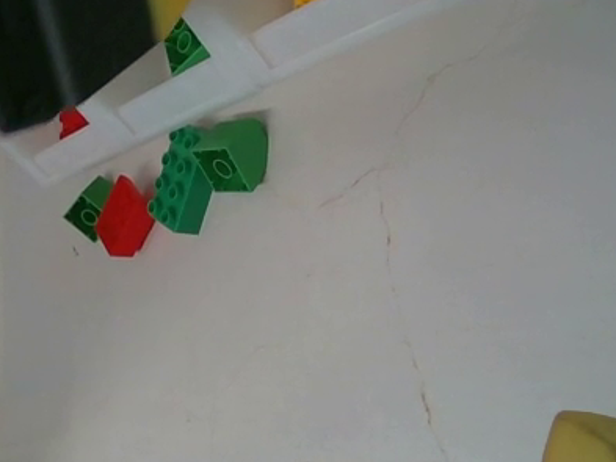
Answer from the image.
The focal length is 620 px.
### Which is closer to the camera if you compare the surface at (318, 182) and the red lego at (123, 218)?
The surface at (318, 182).

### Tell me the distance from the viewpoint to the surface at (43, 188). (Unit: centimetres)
Around 53.1 centimetres.

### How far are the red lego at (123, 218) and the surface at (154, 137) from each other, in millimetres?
Around 61 millimetres.

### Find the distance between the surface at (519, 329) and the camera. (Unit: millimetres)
Around 255 millimetres.

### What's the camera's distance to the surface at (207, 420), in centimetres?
Around 37.0 centimetres.

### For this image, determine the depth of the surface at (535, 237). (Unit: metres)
Around 0.253 metres.

